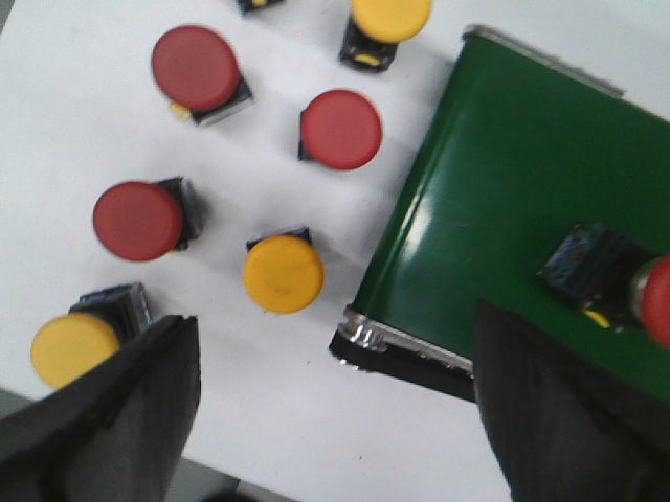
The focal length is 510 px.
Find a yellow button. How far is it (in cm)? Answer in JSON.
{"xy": [285, 274], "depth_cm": 24.1}
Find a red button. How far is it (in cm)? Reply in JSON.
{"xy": [340, 124], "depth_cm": 23.6}
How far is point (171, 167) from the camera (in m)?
0.305
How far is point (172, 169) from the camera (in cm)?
30.5
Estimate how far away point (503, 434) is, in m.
0.102
